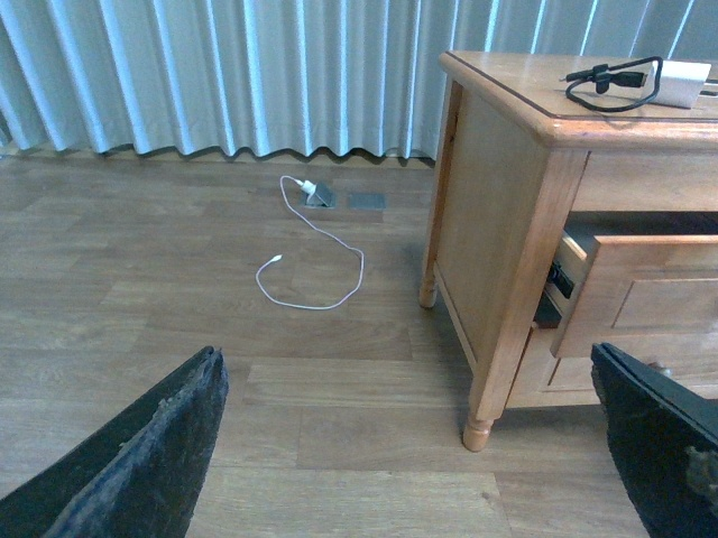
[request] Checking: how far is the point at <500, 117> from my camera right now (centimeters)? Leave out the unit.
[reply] 53.2
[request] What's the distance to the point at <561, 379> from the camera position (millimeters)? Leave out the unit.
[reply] 605
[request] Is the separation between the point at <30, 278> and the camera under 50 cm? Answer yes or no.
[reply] No
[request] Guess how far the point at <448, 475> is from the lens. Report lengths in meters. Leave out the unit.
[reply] 0.670
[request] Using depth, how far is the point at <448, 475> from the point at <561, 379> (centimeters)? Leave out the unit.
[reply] 22.3
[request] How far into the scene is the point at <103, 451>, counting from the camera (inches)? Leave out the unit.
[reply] 2.6
